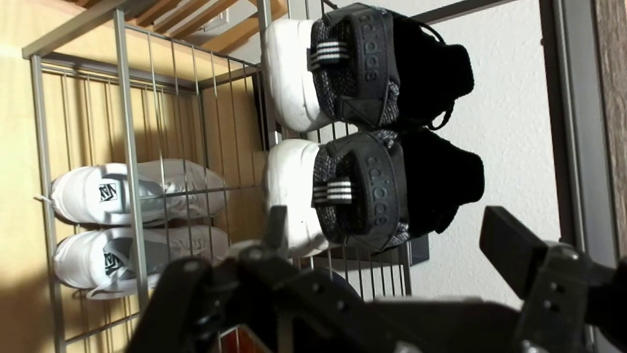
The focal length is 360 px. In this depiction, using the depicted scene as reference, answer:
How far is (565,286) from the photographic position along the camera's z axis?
3.66 inches

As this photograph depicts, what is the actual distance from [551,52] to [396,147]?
0.095 m

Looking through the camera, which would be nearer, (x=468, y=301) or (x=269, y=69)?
(x=468, y=301)

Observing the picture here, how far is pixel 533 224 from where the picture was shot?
2.487 ft

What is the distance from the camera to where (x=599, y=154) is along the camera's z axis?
0.576ft

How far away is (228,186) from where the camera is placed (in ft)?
2.444

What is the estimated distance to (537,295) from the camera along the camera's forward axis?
89 mm

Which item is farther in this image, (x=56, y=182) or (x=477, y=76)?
(x=477, y=76)

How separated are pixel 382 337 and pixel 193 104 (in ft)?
2.445

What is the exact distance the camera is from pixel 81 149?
556 millimetres

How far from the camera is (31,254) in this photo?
0.492 m

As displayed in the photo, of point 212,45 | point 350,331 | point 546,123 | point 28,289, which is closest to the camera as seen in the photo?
point 350,331

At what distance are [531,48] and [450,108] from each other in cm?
58.4

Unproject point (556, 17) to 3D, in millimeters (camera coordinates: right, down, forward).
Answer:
(125, -83, 188)

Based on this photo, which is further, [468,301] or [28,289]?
[28,289]

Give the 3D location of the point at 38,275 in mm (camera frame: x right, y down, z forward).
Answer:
(-384, 137, 498)

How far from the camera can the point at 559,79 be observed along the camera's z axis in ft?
0.618

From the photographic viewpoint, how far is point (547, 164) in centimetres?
74.2

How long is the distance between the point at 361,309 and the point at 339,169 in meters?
0.145

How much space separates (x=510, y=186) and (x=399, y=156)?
674 millimetres

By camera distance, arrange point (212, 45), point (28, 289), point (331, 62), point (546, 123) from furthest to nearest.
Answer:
point (212, 45)
point (546, 123)
point (28, 289)
point (331, 62)

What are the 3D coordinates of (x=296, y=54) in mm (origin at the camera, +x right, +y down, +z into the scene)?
(-13, -82, 239)

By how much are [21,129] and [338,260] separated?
612 millimetres
